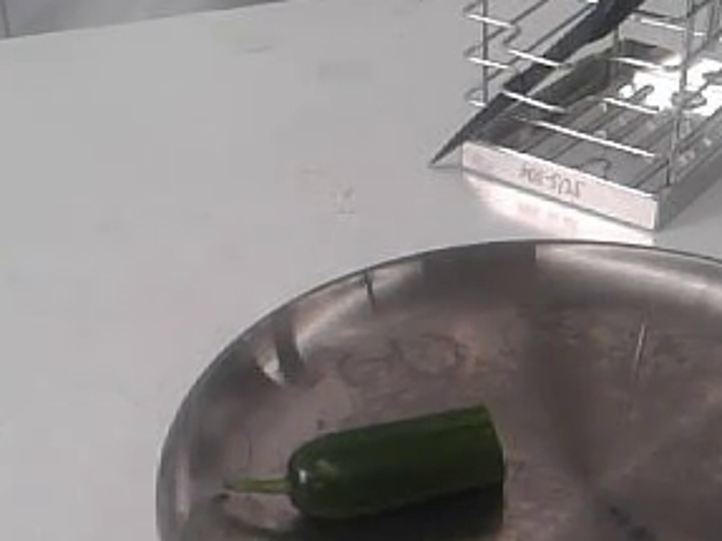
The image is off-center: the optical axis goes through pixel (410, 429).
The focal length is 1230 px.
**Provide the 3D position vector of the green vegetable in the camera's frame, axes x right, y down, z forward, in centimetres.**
(-1.5, 1.2, 35.3)

